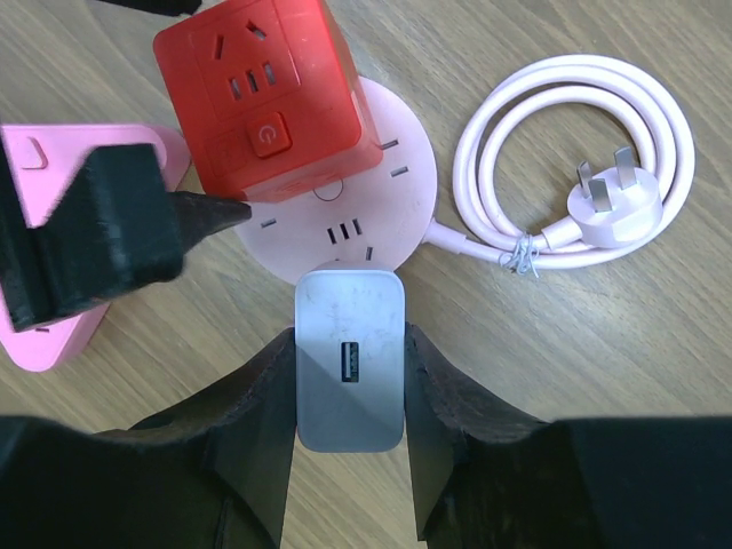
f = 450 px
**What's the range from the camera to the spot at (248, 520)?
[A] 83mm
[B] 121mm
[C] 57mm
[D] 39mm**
[A]

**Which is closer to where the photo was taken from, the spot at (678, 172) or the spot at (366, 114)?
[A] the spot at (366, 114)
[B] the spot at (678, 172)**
[A]

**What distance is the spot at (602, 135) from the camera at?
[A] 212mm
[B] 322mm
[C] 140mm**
[A]

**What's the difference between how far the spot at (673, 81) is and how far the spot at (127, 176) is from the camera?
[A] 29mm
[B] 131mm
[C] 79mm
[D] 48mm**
[B]

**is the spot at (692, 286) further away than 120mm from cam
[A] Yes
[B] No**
[A]

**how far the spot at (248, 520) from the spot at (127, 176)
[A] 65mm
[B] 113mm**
[A]

